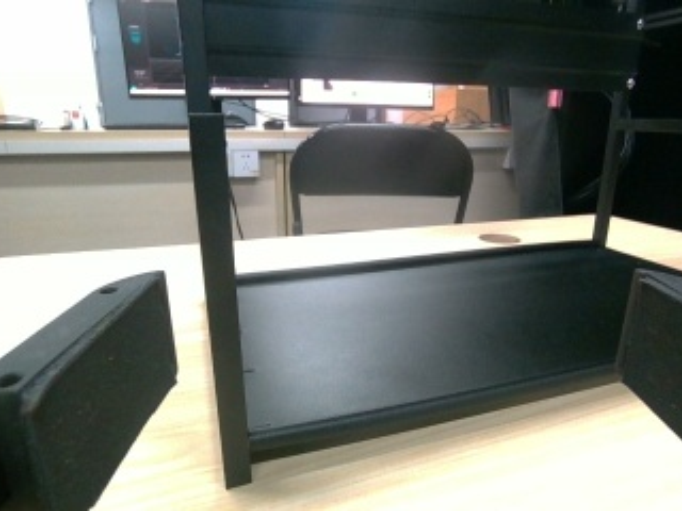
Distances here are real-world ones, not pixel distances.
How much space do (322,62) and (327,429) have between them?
0.748 feet

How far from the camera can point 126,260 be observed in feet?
1.85

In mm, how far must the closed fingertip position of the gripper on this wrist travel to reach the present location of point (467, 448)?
153

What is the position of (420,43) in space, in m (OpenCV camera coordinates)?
(0.056, -0.148, 0.322)

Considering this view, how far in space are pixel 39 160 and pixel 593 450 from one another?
5.167ft

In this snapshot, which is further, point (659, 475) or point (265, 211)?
point (265, 211)

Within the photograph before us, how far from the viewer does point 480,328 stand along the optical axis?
34.1cm

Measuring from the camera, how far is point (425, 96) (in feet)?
6.81

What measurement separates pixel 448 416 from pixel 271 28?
255 millimetres

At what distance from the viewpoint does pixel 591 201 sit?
160.4 cm

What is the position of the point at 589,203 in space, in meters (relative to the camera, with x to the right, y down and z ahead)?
(0.876, -0.185, 1.611)

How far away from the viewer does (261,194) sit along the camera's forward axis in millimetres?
1608

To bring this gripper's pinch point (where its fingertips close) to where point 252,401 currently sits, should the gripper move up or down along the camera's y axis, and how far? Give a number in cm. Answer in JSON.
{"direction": "down", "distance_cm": 7.2}

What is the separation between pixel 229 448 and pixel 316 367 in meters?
0.10

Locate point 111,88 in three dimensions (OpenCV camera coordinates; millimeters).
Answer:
(-896, -655, 1820)

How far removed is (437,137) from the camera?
3.803 ft

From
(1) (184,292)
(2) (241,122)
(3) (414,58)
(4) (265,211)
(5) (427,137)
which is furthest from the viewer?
(2) (241,122)

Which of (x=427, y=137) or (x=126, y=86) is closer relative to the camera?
(x=427, y=137)

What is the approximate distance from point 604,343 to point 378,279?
199mm

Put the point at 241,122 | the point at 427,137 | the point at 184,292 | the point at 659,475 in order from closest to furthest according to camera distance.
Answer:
the point at 659,475
the point at 184,292
the point at 427,137
the point at 241,122

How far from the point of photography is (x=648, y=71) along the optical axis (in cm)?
127.7

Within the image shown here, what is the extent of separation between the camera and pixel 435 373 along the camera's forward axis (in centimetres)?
27.9

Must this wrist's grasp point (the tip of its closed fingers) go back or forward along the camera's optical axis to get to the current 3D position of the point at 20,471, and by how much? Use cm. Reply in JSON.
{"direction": "back", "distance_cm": 5.5}

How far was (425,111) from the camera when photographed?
222.8 centimetres

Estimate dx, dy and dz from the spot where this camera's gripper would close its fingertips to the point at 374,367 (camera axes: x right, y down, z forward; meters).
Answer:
(0.009, 0.062, 0.175)

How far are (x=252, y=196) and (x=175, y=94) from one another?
58.1cm

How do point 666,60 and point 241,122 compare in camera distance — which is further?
point 241,122
